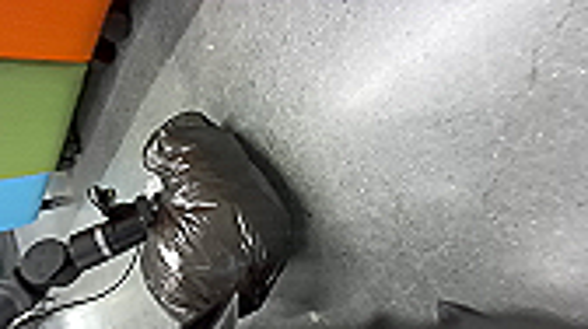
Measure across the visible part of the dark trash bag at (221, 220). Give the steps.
Real size ≈ 18.3 cm
Edge pixels: (160, 219), (289, 223)
Apparent size = √((289 - 160)² + (223 - 219)²) = 129 px
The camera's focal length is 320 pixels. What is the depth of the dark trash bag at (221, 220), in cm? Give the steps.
Depth = focal length · real size / apparent size = 320 · 18.3 / 129 = 45.4 cm
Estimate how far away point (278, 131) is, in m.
0.502
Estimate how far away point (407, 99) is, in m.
0.365
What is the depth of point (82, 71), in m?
0.764
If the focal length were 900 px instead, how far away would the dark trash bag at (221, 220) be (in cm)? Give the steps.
Depth = focal length · real size / apparent size = 900 · 18.3 / 129 = 127.7 cm
